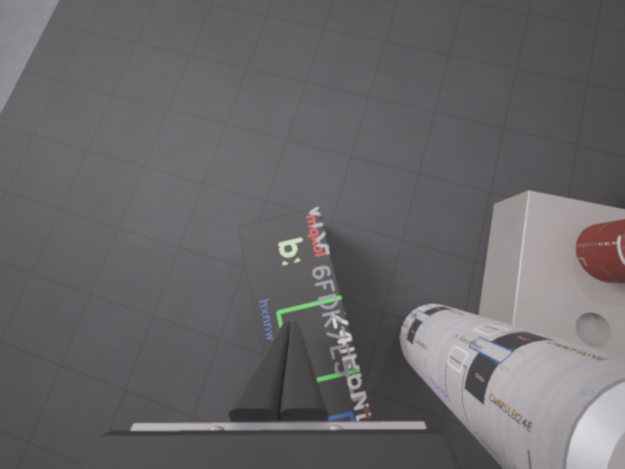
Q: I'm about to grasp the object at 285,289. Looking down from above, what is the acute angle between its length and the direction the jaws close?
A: 77 deg
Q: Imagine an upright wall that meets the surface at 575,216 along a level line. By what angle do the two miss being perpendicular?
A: 0 deg
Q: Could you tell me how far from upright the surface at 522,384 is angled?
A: 0 deg
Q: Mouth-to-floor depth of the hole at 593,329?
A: 0.3 inches
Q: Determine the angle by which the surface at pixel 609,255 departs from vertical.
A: 0 deg
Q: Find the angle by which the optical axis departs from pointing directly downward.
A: 9 deg
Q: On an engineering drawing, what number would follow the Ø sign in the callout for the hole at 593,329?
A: 0.8 inches
